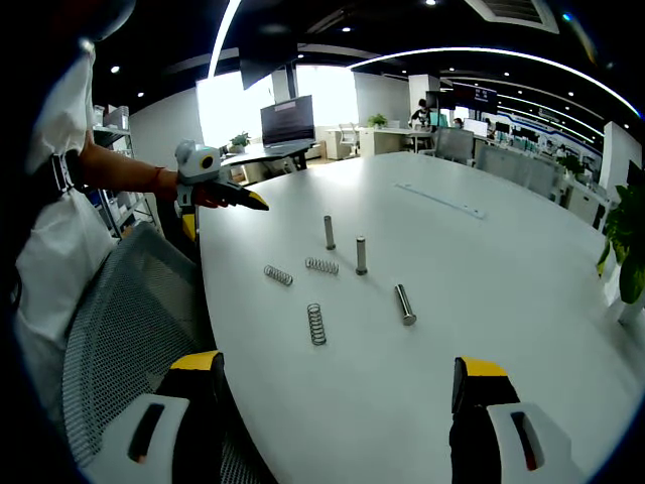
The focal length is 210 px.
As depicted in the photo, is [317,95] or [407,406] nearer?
[407,406]

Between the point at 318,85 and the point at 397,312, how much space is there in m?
5.18

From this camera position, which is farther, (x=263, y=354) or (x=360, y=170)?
(x=360, y=170)

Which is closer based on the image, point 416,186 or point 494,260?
point 494,260

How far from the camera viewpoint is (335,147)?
4255 mm

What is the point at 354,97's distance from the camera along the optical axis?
13.496 ft

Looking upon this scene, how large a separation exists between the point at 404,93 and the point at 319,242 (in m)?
6.57

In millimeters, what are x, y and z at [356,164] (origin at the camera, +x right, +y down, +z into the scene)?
(97, -401, 865)

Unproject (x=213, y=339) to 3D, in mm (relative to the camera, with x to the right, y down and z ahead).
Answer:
(-175, 119, 258)

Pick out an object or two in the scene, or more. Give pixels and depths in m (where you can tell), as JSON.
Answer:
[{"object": "mesh chair", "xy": [121, 333]}, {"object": "spring", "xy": [315, 325], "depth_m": 0.231}]

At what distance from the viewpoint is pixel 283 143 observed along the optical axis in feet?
3.14

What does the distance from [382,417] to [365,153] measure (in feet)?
13.68

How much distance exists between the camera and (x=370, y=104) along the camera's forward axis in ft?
14.25

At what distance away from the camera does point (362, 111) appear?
4363 millimetres

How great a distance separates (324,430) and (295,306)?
158 millimetres

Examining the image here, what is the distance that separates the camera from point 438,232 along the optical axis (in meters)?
0.38

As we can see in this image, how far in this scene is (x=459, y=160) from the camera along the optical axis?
2.01 m

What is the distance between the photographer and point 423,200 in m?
0.51
